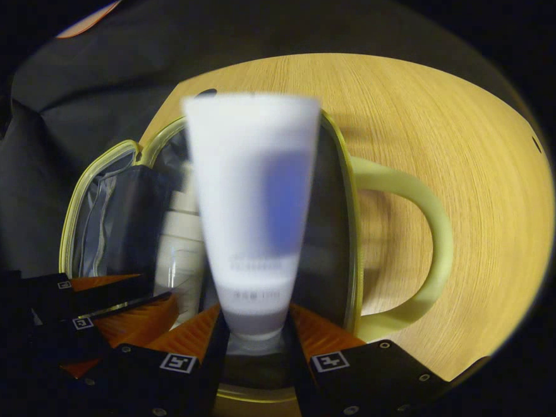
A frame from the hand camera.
The photo places the pump bottle seen at (x=176, y=249) at a depth of 169 mm.
Pixel (x=136, y=83) sits 299 mm from the camera.
The depth of pixel (x=325, y=84) exceeds that of pixel (x=111, y=262) by 130 mm.
The distance from the camera to pixel (x=219, y=77) is 326 mm.
The scene depth at pixel (x=122, y=150) is 207 mm.
Measured from the camera, pixel (x=358, y=125) is 228 mm away.
The z-distance from the camera to pixel (x=134, y=87) is 307 mm.
